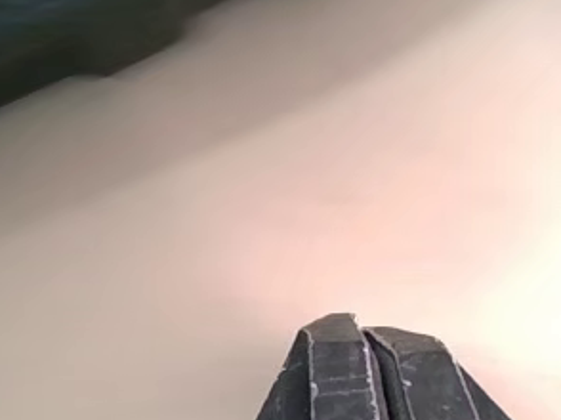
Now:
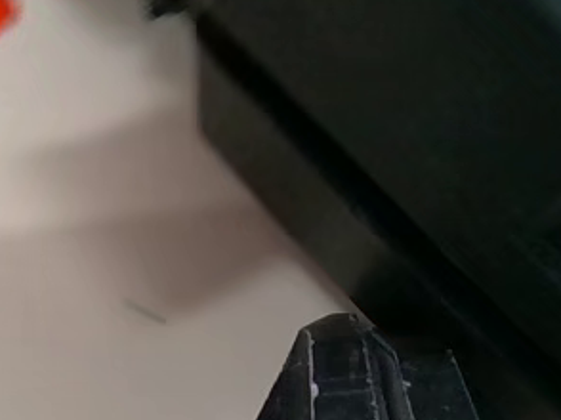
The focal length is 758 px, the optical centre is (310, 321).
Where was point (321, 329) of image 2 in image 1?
on the gripper
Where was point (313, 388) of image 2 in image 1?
on the gripper
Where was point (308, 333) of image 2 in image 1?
on the gripper
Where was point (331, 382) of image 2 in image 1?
on the gripper
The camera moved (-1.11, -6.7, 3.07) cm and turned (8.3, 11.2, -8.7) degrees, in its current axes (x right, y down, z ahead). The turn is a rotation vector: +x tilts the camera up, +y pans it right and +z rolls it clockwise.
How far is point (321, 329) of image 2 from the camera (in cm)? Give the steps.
Same point in image 1: it moves with the camera, so can't triangulate
Estimated depth ≈ 7.4 cm
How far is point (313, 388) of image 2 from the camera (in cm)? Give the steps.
Same point in image 1: it moves with the camera, so can't triangulate
Estimated depth ≈ 7.1 cm
